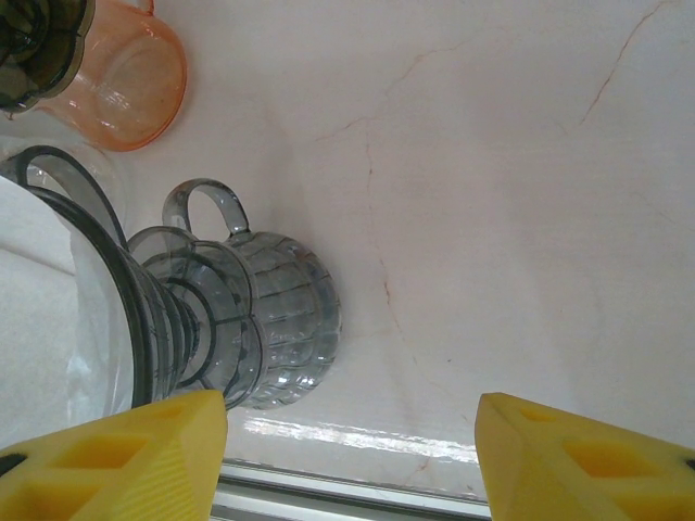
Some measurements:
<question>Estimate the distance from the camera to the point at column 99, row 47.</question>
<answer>32 cm</answer>
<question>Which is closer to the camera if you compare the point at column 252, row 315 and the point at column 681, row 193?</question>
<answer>the point at column 252, row 315</answer>
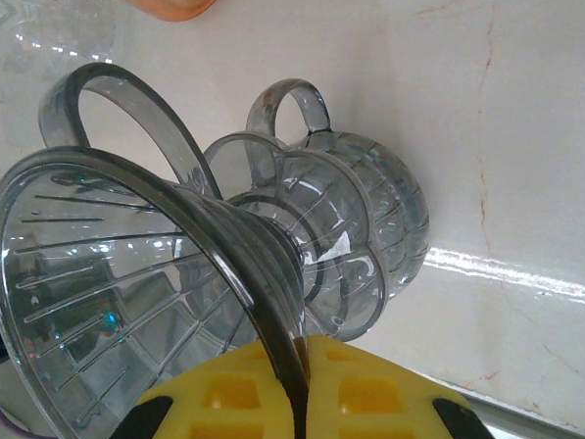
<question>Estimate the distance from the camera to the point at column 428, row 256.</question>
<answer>23 cm</answer>
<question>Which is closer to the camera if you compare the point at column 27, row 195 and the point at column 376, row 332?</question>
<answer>the point at column 27, row 195</answer>
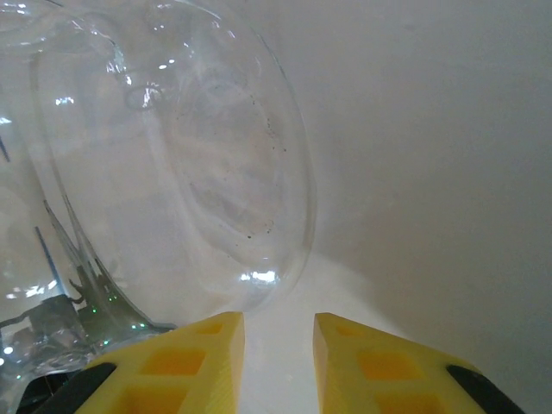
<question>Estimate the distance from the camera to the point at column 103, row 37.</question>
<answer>17 cm</answer>
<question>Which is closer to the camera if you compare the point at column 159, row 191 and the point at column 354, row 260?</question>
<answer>the point at column 354, row 260</answer>
